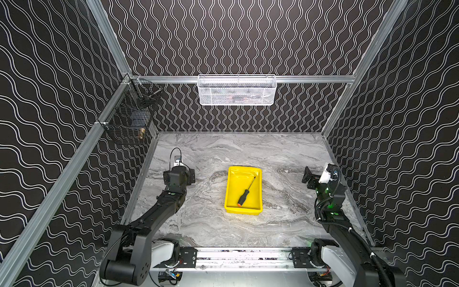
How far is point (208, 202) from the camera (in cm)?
92.1
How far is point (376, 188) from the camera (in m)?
0.813
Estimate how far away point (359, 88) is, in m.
0.949
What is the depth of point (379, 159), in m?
0.801
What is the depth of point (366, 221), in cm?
88.8
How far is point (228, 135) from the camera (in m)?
1.216
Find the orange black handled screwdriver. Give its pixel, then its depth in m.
(241, 200), 0.894 m
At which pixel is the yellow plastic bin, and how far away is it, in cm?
(239, 179), 100.5 cm
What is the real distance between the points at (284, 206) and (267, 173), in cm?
20.4
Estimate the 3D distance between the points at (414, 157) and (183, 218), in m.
0.967
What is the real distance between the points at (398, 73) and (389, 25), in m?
0.221
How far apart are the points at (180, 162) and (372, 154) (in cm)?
88.9
